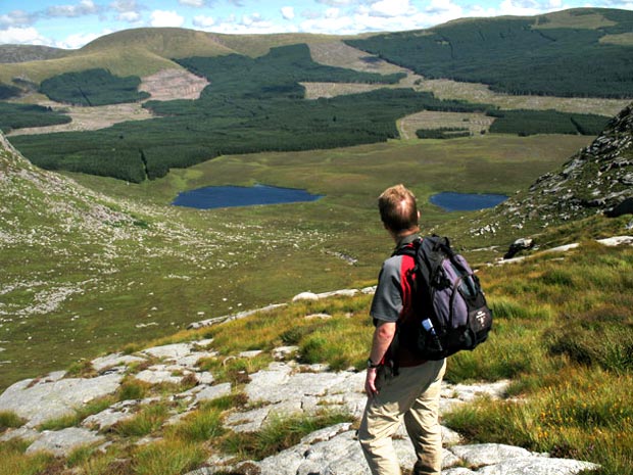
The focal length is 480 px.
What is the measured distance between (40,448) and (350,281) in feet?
155

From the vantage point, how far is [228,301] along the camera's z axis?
55.4 meters

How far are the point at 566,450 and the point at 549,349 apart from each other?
457cm

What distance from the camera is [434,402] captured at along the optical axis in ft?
22.9

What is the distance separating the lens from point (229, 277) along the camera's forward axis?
66.5 metres

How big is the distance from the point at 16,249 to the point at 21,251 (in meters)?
0.90

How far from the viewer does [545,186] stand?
66312 mm

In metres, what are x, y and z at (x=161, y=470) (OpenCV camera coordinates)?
(-2.83, 4.26, 8.86)

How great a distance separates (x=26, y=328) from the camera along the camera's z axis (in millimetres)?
49156

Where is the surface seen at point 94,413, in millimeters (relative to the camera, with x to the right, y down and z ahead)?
(-7030, 5560, 15328)

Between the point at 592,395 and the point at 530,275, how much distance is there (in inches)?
528

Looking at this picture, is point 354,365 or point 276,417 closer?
point 276,417

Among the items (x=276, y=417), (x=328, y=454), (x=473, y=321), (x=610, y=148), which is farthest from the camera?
(x=610, y=148)

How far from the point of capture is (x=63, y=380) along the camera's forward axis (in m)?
20.7

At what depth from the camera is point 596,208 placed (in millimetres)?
52781

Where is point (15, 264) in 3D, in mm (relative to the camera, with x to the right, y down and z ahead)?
(-41920, 3701, 67500)

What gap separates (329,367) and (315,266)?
56.9m

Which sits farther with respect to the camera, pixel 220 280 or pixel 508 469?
pixel 220 280

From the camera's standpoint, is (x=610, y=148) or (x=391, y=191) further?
(x=610, y=148)

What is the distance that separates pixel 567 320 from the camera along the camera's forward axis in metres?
12.8

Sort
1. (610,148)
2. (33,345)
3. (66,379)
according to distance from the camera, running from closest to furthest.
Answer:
(66,379)
(33,345)
(610,148)

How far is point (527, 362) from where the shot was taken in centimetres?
1034

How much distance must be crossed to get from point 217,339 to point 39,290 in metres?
48.5
